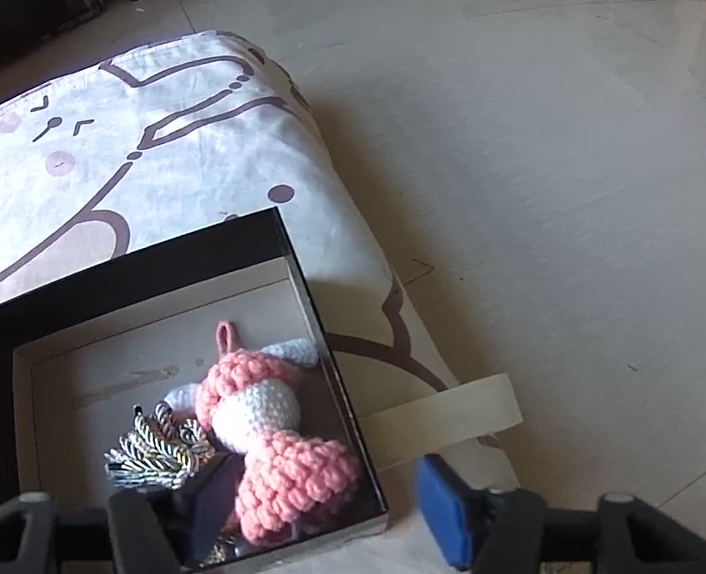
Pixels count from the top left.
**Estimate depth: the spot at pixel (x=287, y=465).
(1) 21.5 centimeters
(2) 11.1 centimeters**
1

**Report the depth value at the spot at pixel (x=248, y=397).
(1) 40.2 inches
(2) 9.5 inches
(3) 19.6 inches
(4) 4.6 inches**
2

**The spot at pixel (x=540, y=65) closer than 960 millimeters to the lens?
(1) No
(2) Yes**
2

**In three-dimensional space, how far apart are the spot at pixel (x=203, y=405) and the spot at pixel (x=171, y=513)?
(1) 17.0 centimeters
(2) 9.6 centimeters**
1

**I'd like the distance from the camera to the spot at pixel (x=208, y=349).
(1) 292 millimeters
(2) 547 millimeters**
1

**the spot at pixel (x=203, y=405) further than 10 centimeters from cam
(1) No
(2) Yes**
2

